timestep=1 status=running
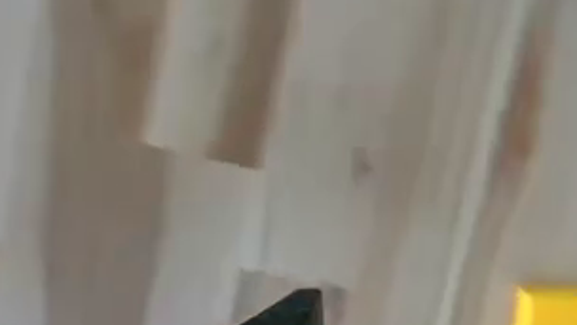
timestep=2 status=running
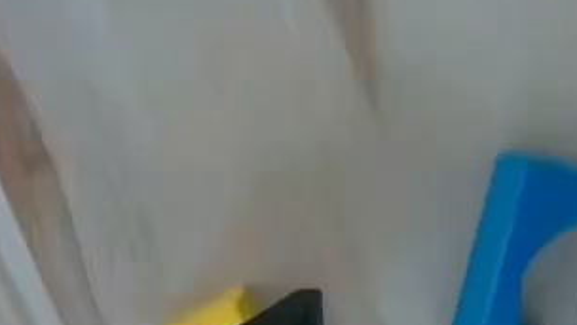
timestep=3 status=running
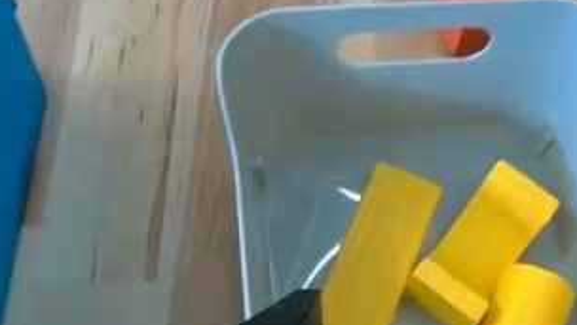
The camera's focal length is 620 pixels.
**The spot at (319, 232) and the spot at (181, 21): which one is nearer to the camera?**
the spot at (319, 232)

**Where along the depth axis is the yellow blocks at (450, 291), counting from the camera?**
0.212 m

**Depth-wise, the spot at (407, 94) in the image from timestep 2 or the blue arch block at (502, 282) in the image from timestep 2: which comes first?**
the blue arch block at (502, 282) in the image from timestep 2

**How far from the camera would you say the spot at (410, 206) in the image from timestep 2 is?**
0.176 m

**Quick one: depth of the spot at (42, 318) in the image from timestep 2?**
0.190 m

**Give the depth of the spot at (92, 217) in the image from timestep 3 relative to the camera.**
0.267 m

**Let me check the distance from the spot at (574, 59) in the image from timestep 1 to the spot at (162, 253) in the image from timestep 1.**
0.180 m

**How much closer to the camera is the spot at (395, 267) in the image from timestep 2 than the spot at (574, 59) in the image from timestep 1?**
0.055 m

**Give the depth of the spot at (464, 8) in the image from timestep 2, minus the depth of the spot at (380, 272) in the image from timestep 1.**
-0.078 m

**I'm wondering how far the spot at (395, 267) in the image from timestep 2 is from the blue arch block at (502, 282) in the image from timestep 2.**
0.038 m

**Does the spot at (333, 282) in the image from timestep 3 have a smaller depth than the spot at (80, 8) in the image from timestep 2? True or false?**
false

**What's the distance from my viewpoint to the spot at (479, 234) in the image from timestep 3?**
0.233 m

